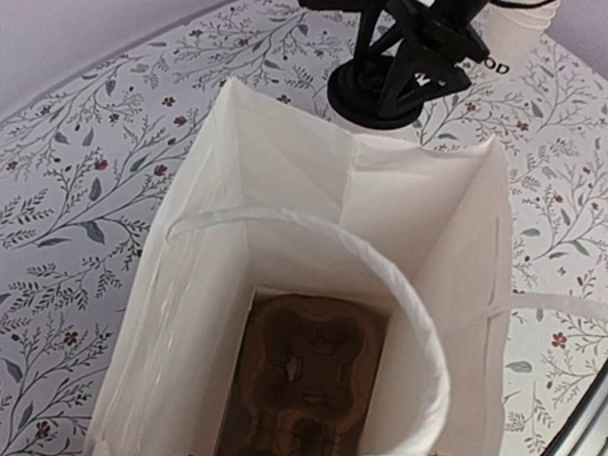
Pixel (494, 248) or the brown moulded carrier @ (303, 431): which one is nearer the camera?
Going with pixel (494, 248).
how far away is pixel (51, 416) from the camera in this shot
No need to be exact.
It's about 34 cm away.
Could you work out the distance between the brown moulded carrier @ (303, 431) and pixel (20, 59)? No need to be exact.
My estimate is 56 cm.
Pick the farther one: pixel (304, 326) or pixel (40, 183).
My answer is pixel (40, 183).
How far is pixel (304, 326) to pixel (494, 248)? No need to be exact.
I get 22 cm.
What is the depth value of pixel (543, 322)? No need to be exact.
Close to 41 cm.
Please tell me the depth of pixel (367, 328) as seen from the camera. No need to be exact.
Estimated at 35 cm.
